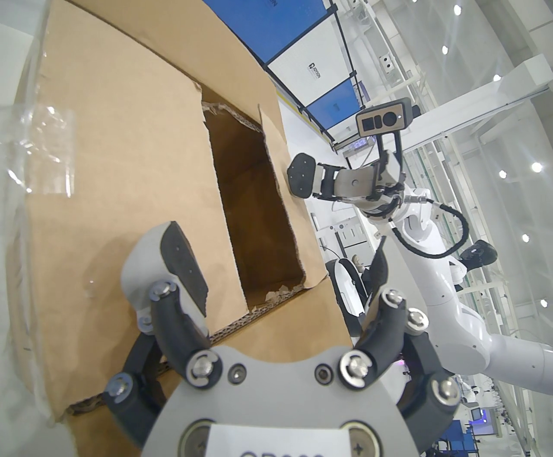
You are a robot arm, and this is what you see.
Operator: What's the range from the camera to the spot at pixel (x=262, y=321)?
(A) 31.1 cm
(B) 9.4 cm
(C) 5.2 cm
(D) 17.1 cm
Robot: D
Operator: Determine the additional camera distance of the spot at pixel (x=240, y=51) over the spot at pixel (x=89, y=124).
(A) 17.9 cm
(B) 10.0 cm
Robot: A
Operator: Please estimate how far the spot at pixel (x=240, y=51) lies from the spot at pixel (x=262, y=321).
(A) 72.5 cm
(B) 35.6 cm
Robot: B
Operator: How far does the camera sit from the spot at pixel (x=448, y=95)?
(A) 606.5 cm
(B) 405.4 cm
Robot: A
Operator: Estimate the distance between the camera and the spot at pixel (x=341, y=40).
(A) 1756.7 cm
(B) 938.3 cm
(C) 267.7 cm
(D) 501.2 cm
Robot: C
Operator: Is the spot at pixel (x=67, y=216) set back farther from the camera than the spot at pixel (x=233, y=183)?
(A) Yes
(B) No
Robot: B
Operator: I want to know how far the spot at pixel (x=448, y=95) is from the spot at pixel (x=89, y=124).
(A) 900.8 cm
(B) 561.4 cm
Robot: A
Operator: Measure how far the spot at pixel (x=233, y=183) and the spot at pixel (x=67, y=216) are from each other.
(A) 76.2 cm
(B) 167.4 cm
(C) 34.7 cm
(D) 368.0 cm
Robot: C
